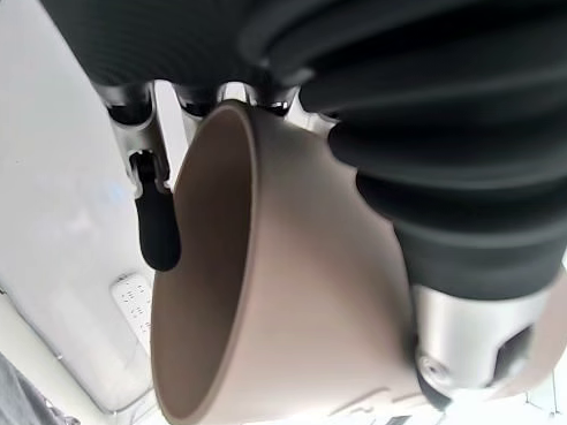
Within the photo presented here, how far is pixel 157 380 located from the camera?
0.123m

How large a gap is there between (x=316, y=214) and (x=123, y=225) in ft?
2.263

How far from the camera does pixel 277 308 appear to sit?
8.3cm

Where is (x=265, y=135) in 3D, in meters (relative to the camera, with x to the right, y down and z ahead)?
(-0.005, -0.020, 0.099)

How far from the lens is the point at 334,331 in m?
0.090

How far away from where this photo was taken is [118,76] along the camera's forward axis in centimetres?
8.8

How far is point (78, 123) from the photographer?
65.3cm

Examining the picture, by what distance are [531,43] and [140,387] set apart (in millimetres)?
856

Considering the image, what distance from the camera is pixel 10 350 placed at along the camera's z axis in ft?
1.470

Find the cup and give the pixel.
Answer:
(279, 301)

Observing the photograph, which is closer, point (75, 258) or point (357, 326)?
point (357, 326)

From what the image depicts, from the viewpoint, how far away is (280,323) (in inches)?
3.29

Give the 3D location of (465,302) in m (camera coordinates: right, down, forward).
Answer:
(0.036, 0.018, 0.073)

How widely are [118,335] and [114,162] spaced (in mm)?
347

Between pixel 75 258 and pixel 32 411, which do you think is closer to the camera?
pixel 32 411

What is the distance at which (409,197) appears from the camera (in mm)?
67

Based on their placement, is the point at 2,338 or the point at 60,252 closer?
the point at 2,338

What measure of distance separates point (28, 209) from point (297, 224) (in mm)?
686
